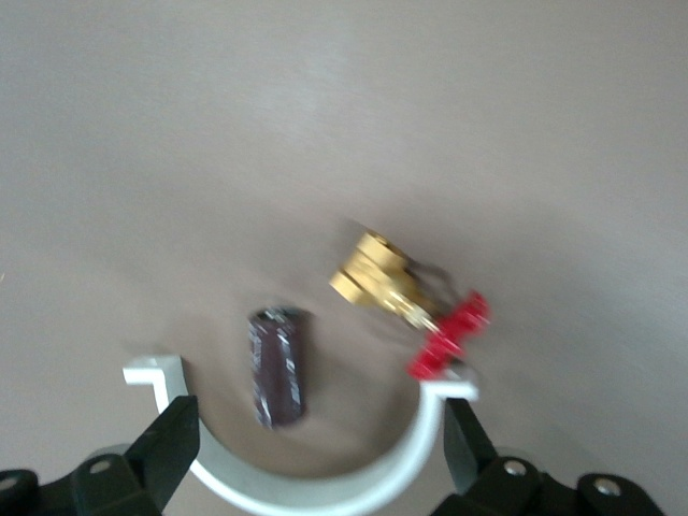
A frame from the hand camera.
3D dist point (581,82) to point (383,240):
122 mm
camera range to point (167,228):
246 mm
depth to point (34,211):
258 mm
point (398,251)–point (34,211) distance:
226 mm
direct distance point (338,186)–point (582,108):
127 mm
